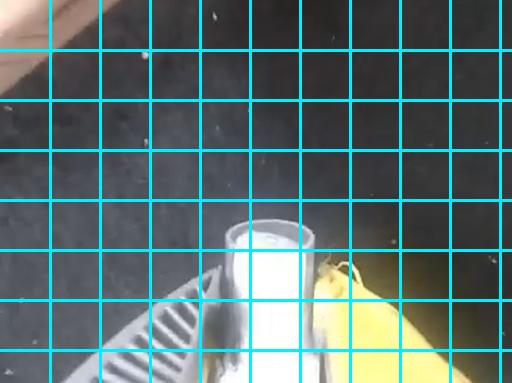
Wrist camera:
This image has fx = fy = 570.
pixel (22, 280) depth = 7.3 inches
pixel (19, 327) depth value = 7.5 inches
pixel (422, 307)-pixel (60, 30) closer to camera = pixel (60, 30)
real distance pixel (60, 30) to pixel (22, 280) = 3.1 inches
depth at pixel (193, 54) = 6.6 inches
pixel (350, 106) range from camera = 6.6 inches
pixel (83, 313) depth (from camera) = 7.4 inches
